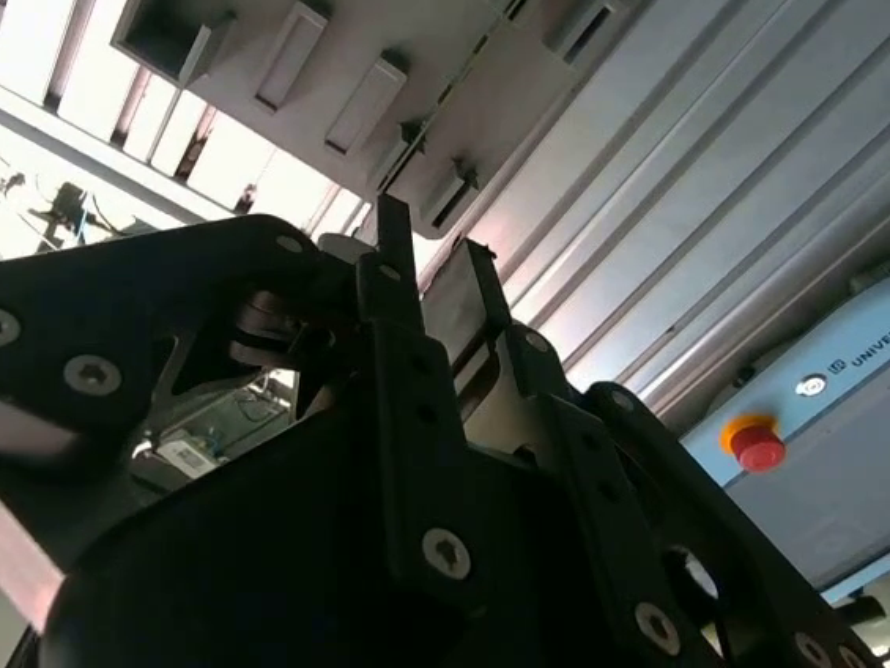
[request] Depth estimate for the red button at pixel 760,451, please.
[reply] About 384 mm from the camera.
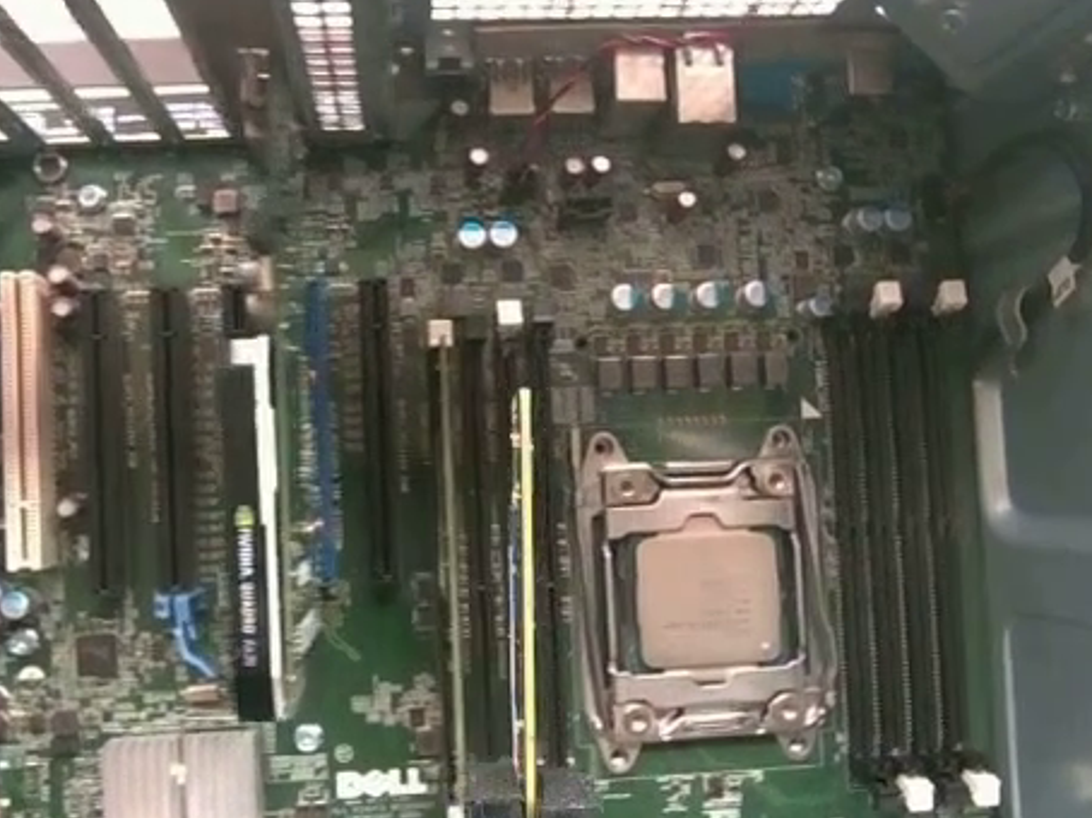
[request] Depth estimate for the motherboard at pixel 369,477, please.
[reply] About 283 mm from the camera.
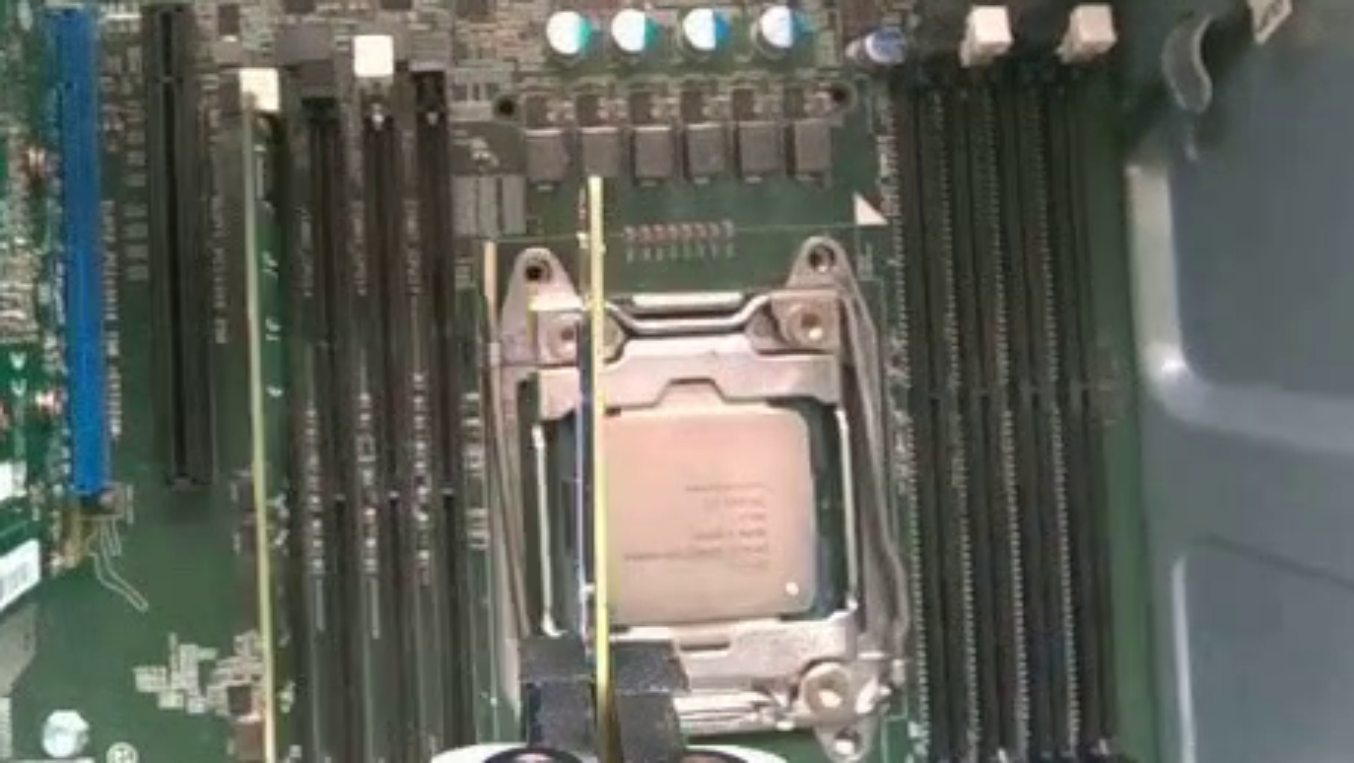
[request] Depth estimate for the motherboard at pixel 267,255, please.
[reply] About 222 mm from the camera.
